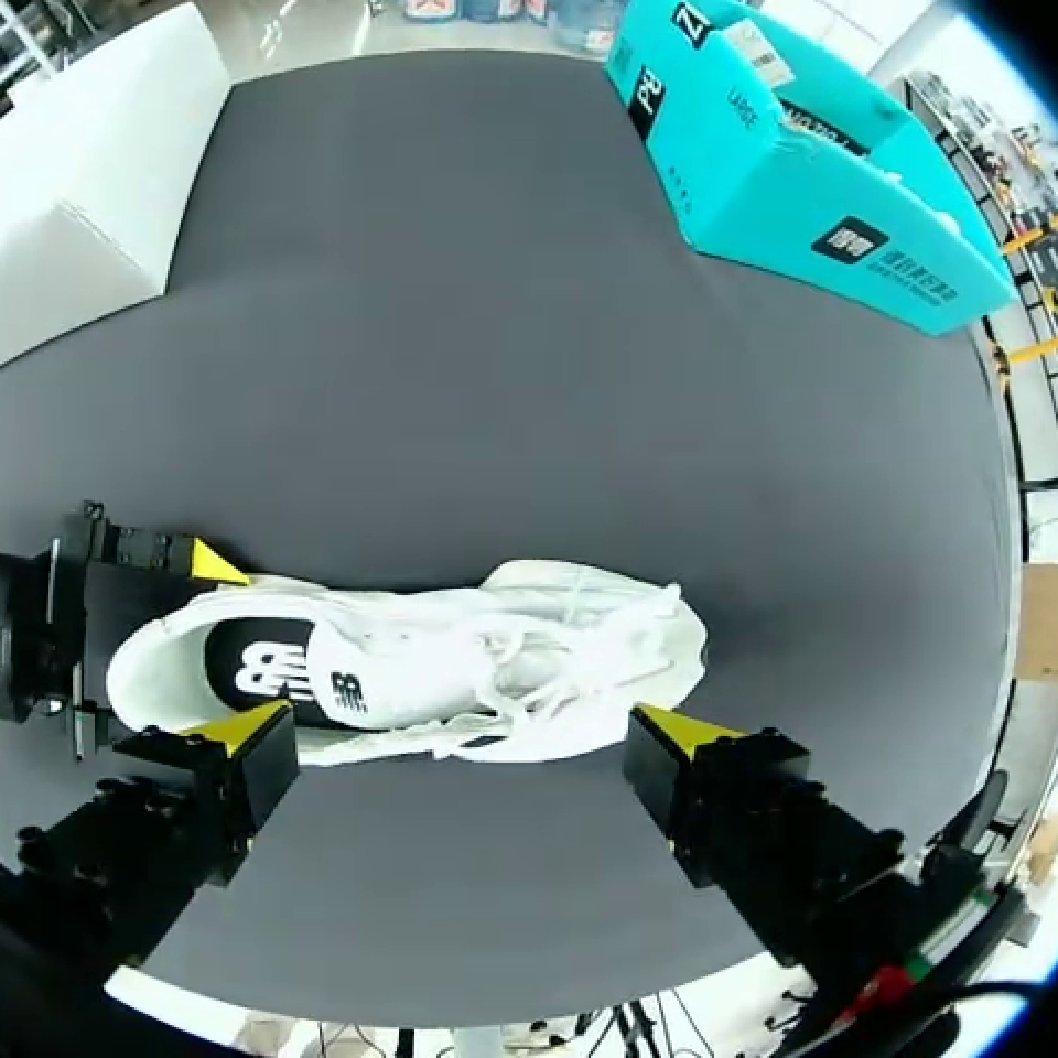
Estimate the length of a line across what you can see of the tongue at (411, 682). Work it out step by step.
Actual size ≈ 7.1 cm
Edge pixels: (306, 671), (473, 689)
Size in the image = √((473 - 306)² + (689 - 671)²) = 168 px
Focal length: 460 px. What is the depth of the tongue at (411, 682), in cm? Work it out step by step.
Distance = focal length · actual size / size in the image = 460 · 7.1 / 168 = 19.4 cm
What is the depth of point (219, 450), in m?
0.259
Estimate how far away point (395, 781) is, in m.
0.261
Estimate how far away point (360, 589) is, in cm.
26.1
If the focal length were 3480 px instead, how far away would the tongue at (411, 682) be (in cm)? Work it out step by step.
Distance = focal length · actual size / size in the image = 3480 · 7.1 / 168 = 147.1 cm
